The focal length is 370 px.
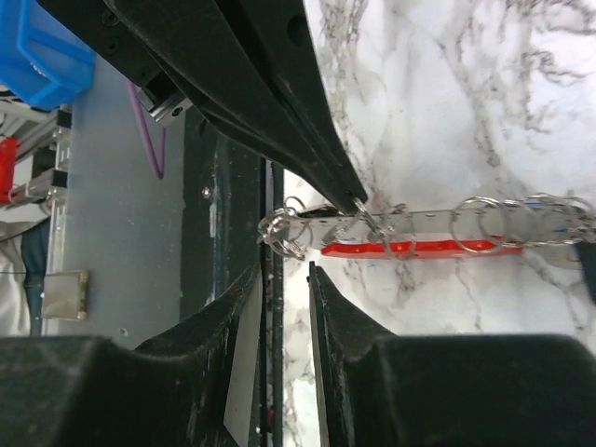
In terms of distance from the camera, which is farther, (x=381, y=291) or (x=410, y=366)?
(x=381, y=291)

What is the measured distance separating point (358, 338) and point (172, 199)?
40.1 centimetres

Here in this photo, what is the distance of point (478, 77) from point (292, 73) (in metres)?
0.166

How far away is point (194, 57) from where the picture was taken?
0.330ft

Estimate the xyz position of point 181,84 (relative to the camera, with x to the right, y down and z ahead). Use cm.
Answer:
(-4.4, -5.2, 13.3)

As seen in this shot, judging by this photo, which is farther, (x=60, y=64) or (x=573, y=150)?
(x=60, y=64)

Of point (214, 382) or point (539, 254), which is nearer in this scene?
point (214, 382)

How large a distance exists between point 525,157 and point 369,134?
0.108m

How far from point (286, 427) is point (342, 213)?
22.0 cm

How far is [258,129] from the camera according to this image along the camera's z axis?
0.413ft

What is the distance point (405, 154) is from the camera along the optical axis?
0.258 m

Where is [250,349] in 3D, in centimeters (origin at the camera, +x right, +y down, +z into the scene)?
(-1.6, 3.9, 11.6)

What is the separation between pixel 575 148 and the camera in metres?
0.195

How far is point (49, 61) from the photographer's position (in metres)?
0.578

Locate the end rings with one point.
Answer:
(285, 225)

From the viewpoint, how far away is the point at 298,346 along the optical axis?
30.1 centimetres

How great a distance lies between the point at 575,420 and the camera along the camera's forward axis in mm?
29

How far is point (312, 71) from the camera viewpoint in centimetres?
12.3
